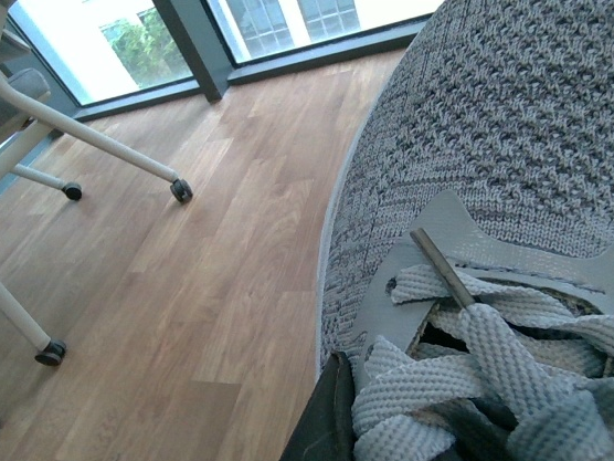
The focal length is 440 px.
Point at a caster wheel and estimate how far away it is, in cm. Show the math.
Pixel: (52, 354)
Endpoints: (45, 364), (57, 340)
Size in the image = √((57 − 45)² + (364 − 340)²) = 27 px
True size ≈ 5.2 cm
Depth = focal length × true size / size in the image = 440 × 5.2 / 27 = 84.7 cm
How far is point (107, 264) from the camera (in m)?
1.083
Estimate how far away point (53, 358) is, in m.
0.904
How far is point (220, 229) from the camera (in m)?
1.020
